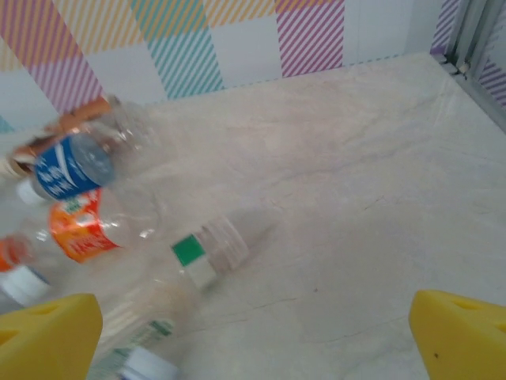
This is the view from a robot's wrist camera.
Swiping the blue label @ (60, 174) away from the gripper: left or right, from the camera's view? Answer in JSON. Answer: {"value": "left"}
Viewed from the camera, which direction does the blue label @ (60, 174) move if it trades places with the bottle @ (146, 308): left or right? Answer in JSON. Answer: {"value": "right"}
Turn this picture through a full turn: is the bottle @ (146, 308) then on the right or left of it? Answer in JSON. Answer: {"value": "left"}
